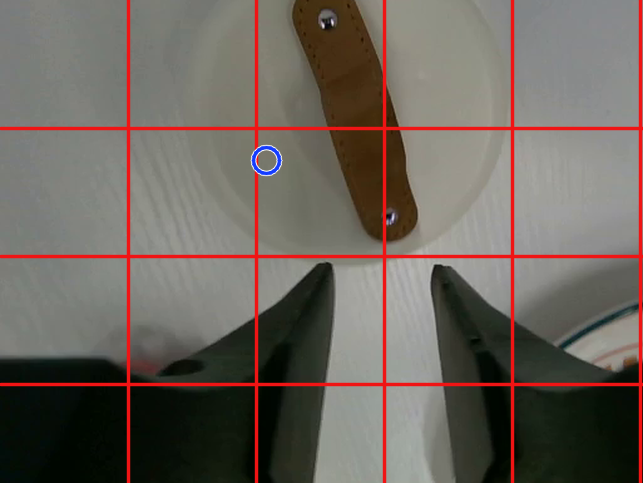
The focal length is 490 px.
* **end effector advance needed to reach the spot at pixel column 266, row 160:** 45 millimetres.
